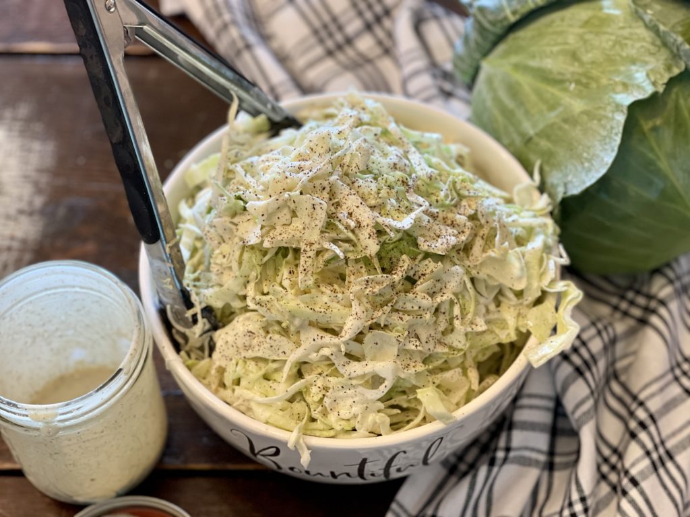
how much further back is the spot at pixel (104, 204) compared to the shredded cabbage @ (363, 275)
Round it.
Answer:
about 7 inches
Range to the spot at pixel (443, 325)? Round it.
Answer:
about 22 inches
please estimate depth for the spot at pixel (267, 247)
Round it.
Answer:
about 22 inches
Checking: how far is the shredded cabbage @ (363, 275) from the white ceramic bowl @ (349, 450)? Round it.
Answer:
about 4 inches
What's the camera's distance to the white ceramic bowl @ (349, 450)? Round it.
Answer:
about 21 inches
